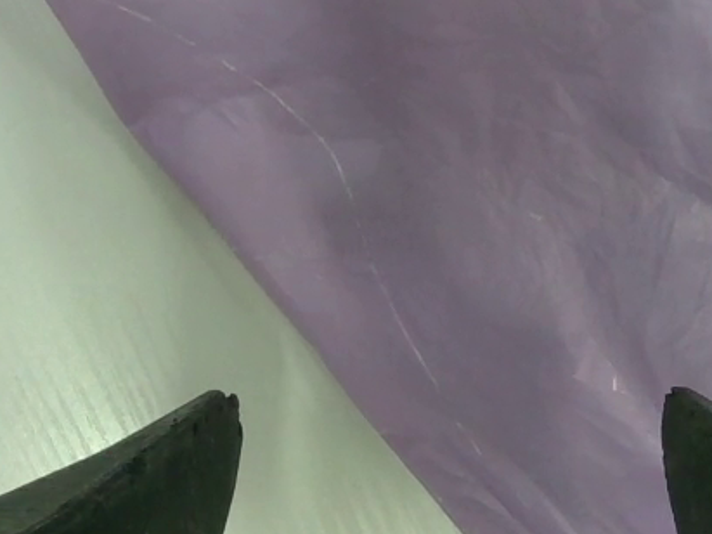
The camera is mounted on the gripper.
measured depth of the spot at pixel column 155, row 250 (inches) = 7
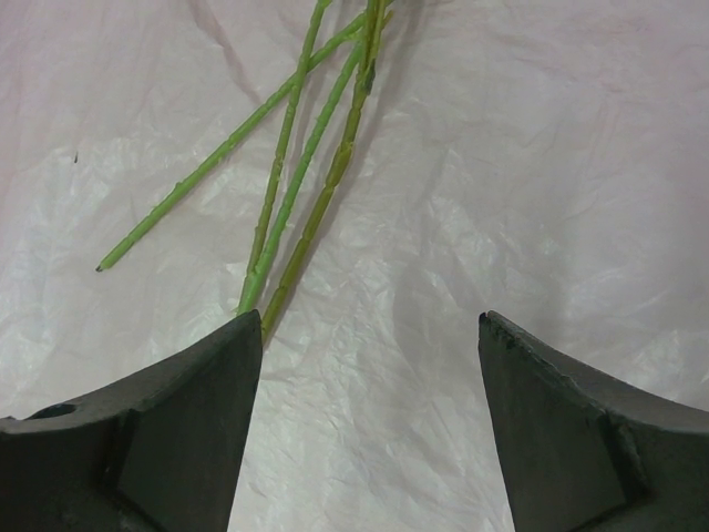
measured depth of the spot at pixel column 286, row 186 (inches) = 10
